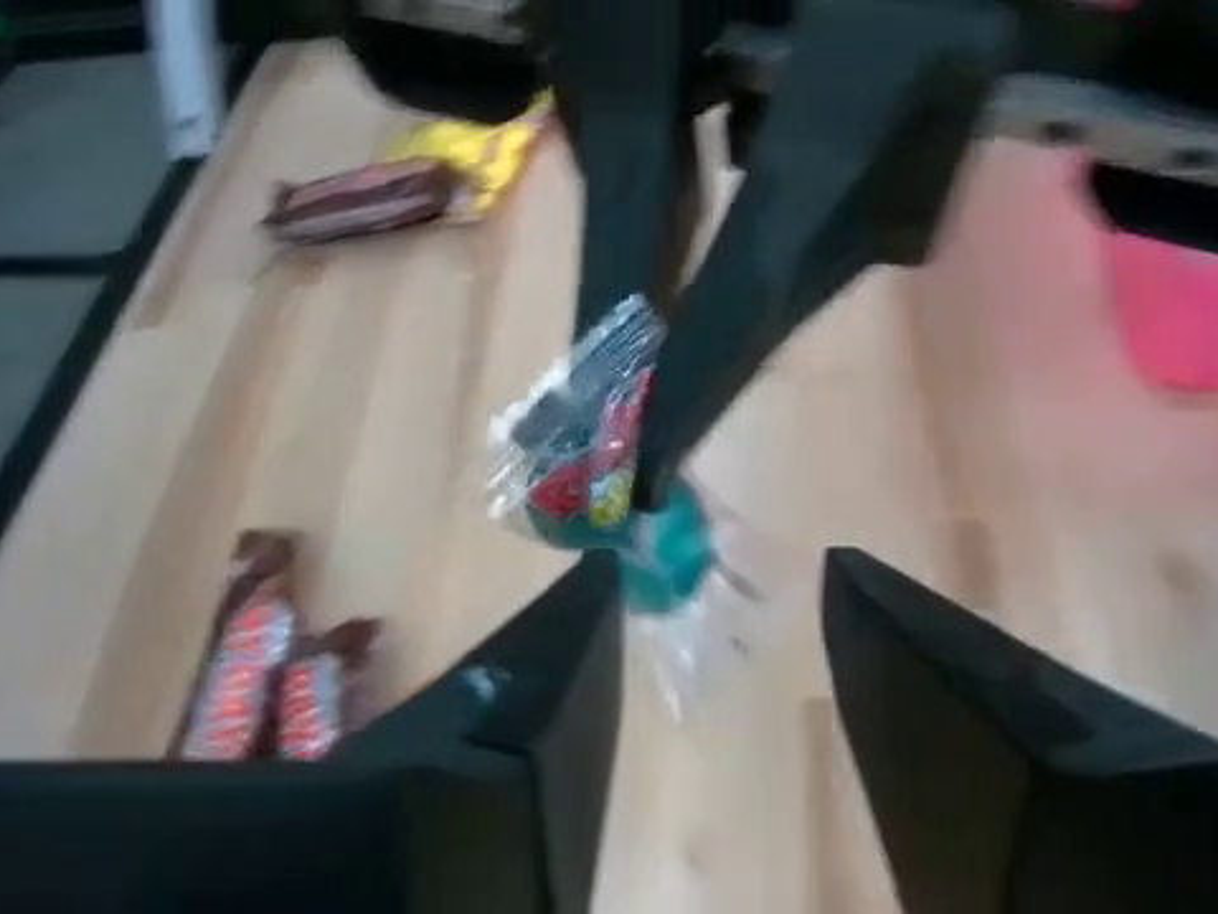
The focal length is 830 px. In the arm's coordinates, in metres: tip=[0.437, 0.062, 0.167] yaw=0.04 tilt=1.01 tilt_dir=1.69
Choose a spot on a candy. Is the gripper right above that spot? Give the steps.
Candy: pixel (597, 470)
Where the gripper would land: (776, 857)
Gap right in the image ≈ -0.020 m
Gap up in the image ≈ 0.018 m
Image right, in the arm's axes = (cos(yaw), sin(yaw)) = (cos(0.04), sin(0.04)) = (0.999, 0.040)
Image up, in the arm's axes = (-sin(yaw), cos(yaw)) = (-0.040, 0.999)
Move = gap right × image right + gap up × image up = -0.020 × (0.999, 0.040) + 0.018 × (-0.040, 0.999) = (-0.021, 0.017) m
New position = tip + move = (0.437, 0.062) + (-0.021, 0.017) = (0.416, 0.079) m
Distance to move = √((-0.021)² + 0.017²) = 0.027 m
Lined up (within 0.02 m)? 0.027 ≥ 0.02, so no
